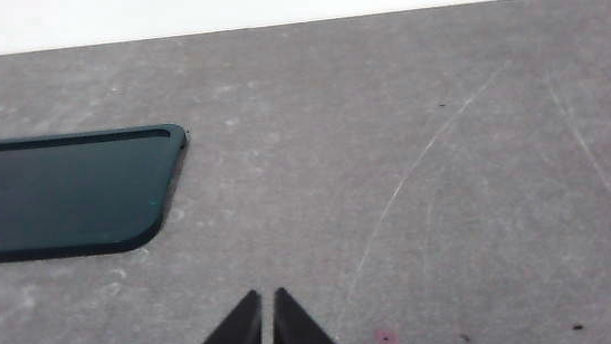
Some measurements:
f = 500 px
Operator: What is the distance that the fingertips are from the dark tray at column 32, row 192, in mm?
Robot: 325 millimeters
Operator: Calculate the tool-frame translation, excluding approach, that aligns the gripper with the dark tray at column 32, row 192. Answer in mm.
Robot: 180 millimeters left, 76 millimeters down
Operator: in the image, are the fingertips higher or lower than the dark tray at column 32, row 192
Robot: lower
